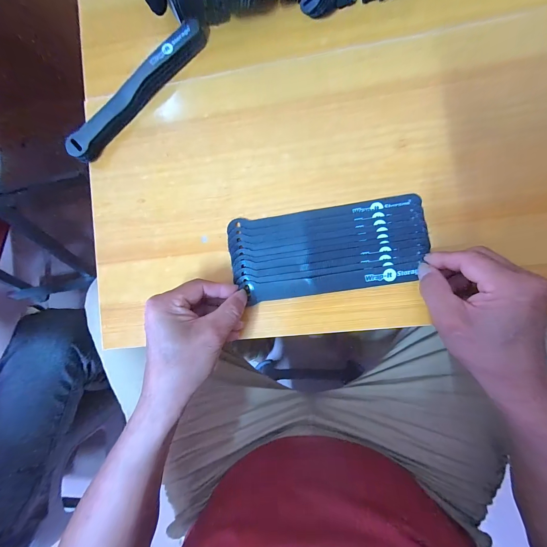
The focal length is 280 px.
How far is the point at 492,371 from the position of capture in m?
0.213

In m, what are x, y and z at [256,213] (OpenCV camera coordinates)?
(-0.019, -0.066, 0.305)

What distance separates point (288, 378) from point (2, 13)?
923 millimetres

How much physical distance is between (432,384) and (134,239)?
0.413 metres

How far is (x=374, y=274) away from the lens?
283 millimetres

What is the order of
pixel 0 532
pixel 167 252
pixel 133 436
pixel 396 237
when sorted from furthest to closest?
pixel 0 532 > pixel 167 252 > pixel 396 237 > pixel 133 436

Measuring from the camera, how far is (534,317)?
205mm

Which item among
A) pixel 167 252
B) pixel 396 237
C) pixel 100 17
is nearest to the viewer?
pixel 396 237

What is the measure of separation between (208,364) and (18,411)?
0.429m

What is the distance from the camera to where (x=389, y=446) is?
0.357 meters

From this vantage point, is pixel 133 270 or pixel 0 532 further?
pixel 0 532

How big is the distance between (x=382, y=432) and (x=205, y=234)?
340 millimetres

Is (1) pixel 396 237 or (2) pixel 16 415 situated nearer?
(1) pixel 396 237

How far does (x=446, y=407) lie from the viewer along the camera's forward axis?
1.134ft

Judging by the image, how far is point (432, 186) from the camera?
0.283 meters

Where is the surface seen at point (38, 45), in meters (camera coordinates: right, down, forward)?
(-0.435, -0.420, 0.511)

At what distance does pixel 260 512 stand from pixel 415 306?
0.825ft

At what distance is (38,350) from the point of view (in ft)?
1.418

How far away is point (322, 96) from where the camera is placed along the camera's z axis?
0.967 ft

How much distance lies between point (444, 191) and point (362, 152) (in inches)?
3.64

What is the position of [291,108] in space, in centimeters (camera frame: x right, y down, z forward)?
(2.0, -17.9, 30.0)

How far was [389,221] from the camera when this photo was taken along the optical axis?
0.282 metres

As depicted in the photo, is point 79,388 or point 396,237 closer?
point 396,237
